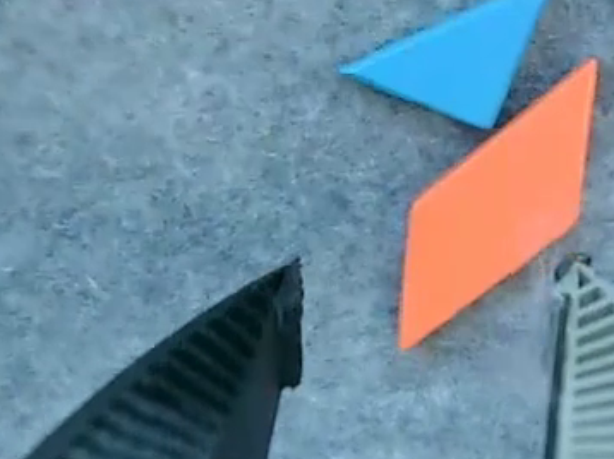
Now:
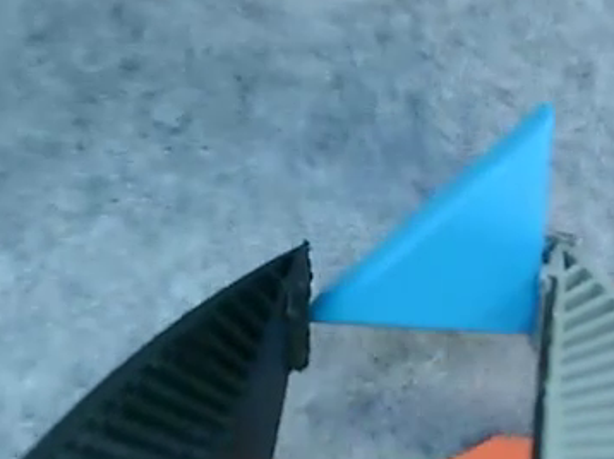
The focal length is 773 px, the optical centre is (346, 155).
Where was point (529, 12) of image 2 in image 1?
out of view
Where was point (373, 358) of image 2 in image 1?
[269, 128]
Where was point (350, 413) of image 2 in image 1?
[268, 185]
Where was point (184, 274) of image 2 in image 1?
[100, 100]
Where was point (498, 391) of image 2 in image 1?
[381, 125]
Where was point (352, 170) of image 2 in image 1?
out of view
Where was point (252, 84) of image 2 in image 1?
out of view
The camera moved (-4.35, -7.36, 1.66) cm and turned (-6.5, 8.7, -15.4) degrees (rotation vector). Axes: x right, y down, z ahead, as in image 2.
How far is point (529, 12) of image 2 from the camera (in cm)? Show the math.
In image 1: out of view, so can't triangulate
Depth by eye ≈ 13.2 cm
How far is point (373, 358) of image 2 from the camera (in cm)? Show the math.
In image 1: (269, 128)
Lens distortion: small
Corrected for the turn = (269, 128) rotated by (6.5, -8.7, 15.4) degrees = (170, 2)
Shift in y = 2 - 358 = -356 px
Pixels from centre = 2 - 155 = -153 px
Depth = (focal length * move down - pixels from centre * move ahead) / shift = (773 * (-7.36) - (-153) * 1.66) / (-356) = (-5689.28 - (-253.98)) / (-356) = -5435.3 / (-356) = 15.3 cm
